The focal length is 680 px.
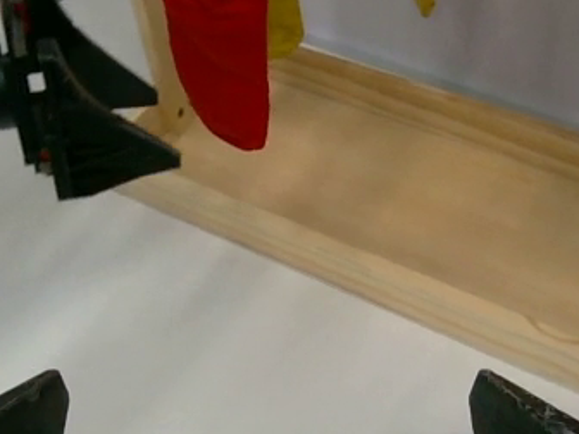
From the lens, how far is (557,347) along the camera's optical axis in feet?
1.687

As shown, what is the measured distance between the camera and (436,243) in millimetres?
639

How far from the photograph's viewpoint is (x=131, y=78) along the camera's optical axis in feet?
1.699

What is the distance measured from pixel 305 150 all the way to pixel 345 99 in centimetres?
8.4

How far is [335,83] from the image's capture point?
761 millimetres

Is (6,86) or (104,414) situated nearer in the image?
(6,86)

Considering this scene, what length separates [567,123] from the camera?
76.0 cm

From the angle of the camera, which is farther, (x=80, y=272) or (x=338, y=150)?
(x=338, y=150)

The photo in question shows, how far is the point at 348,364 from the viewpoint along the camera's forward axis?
567 mm

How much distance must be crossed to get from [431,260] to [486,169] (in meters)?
0.130

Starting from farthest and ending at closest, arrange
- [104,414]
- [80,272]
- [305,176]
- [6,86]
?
[305,176] → [80,272] → [104,414] → [6,86]

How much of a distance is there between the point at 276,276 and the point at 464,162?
231 millimetres

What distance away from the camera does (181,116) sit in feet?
2.459

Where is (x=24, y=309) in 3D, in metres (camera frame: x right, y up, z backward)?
(-0.248, -0.086, -0.624)

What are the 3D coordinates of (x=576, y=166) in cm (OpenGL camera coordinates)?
(27.9, 4.9, -66.5)

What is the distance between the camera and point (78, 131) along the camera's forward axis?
41.8cm

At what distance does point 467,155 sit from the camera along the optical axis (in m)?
0.708

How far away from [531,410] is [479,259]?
526 millimetres

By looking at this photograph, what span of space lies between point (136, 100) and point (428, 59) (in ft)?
1.338

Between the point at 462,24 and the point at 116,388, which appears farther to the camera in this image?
the point at 462,24

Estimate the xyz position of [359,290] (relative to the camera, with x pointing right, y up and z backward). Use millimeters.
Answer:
(62, -66, -601)

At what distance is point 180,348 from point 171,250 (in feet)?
0.364

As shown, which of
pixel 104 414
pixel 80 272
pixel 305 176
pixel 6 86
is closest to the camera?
pixel 6 86
